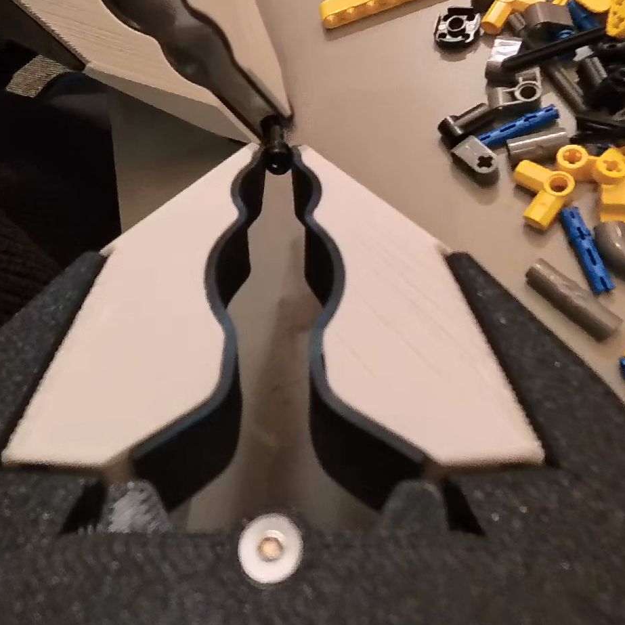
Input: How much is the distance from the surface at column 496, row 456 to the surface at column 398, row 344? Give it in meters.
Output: 0.019 meters
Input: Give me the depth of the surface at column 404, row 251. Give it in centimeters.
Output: 9.7 centimeters
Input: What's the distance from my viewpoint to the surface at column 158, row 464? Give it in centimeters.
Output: 7.0 centimeters
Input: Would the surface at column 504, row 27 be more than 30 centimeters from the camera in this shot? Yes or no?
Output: no
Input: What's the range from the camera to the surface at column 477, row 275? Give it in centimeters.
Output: 9.4 centimeters
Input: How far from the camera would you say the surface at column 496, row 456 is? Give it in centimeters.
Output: 7.0 centimeters
